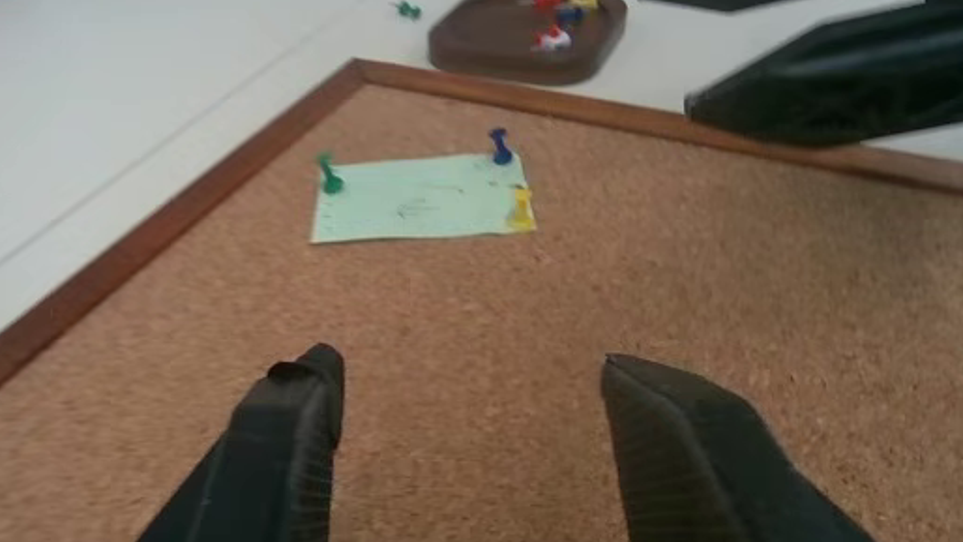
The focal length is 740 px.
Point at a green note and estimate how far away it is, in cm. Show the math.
Location: (441, 195)
Edge pixels: (317, 205), (515, 192)
Size in pixels = √((515 - 317)² + (205 - 192)²) = 198 px
Real size ≈ 7.1 cm
Distance from the camera = focal length × real size / size in pixels = 740 × 7.1 / 198 = 26.5 cm
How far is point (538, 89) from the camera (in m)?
0.313
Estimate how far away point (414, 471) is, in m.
0.179
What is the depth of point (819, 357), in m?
0.193
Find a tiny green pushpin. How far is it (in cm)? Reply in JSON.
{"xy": [332, 182], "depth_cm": 27.2}
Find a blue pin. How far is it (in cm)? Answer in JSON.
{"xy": [504, 158], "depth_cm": 27.7}
